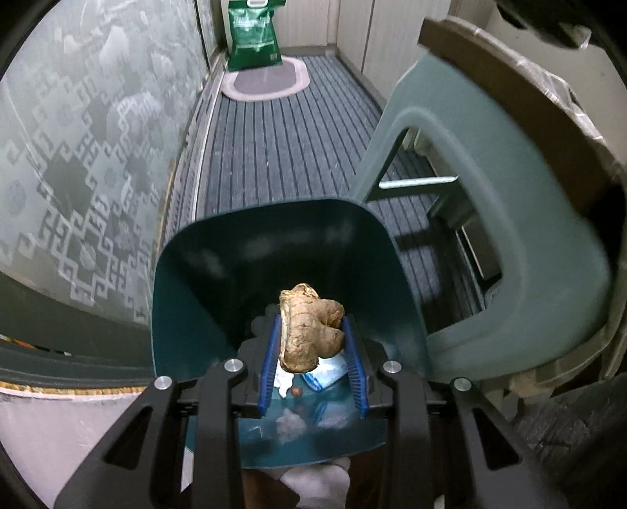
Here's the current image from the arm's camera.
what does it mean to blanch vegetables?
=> Boil briefly, then chill in ice water
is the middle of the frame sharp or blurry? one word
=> Sharp
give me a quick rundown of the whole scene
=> A black gripper with blue pads is holding a knobbly tan piece that looks like ginger root over a dark teal bin with some litter inside. A grey-green plastic stool stands to the right and a patterned translucent panel is on the left. Behind the bin, a grooved grey floor runs back to a small oval mat and a green bag.
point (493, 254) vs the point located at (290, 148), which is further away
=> The point located at (290, 148).
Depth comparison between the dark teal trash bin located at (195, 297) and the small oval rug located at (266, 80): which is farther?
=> The small oval rug.
